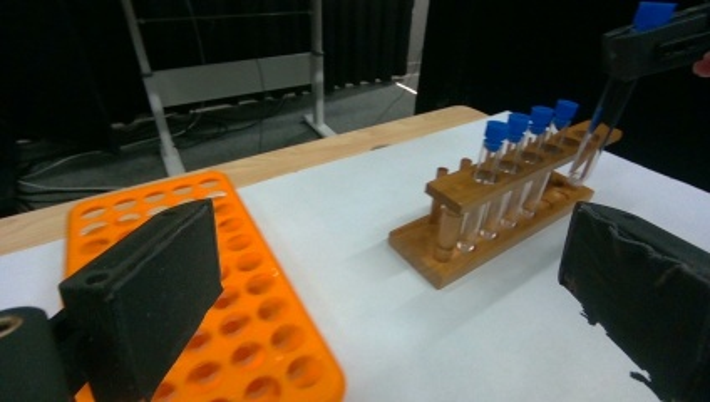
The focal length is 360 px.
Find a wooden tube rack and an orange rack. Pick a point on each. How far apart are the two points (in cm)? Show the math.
Wooden tube rack: at (459, 195), depth ≈ 25.7 cm
Orange rack: at (257, 357), depth ≈ 19.4 cm
Gap in the image plane ≈ 15.5 cm
Depth gap = 25.7 - 19.4 = 6.3 cm
Total distance = √(gap in the image plane² + depth gap²) = √(15.5² + 6.3²) = 16.7 cm
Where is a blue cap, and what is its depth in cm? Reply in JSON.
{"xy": [643, 20], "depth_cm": 20.3}
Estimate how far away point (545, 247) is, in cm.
34.3
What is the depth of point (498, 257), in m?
0.329
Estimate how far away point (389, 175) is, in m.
0.440
